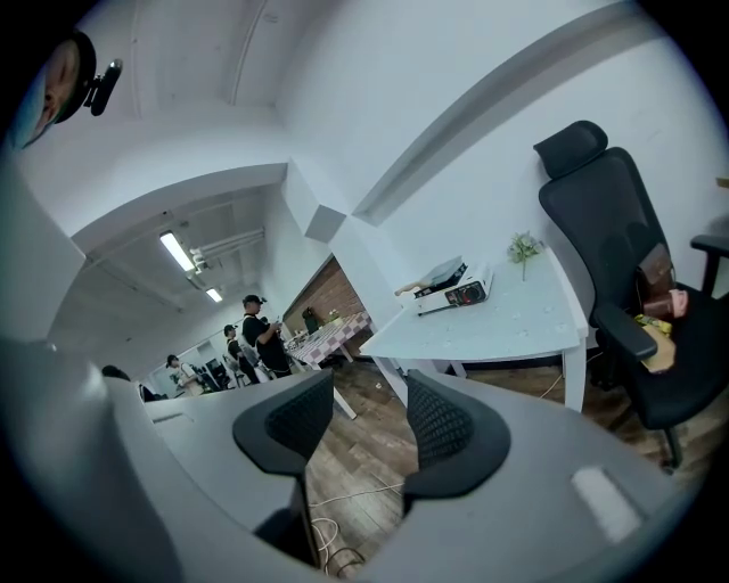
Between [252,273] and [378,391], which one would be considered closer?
[378,391]

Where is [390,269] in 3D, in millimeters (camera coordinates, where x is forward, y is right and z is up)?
(1165, 171, 127)

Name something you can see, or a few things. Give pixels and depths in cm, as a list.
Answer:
- stove (450,287): 59.4 cm

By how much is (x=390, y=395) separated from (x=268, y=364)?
135.7cm

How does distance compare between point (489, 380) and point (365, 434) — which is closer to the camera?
point (489, 380)

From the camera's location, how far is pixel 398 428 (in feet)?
3.29

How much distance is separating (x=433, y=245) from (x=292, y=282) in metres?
2.42

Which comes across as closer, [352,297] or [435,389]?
[435,389]

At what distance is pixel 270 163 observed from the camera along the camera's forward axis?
39.87 inches

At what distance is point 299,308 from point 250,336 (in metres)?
1.84

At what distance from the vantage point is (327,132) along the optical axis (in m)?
0.94

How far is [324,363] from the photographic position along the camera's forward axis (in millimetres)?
3069

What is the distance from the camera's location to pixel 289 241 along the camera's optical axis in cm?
215.6

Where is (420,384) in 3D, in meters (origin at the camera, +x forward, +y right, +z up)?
(0.083, 0.030, -0.052)

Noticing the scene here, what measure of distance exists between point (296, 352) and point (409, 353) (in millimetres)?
1512

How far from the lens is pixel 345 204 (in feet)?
3.69

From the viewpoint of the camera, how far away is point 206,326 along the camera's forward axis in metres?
3.99

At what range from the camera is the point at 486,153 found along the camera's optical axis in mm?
562
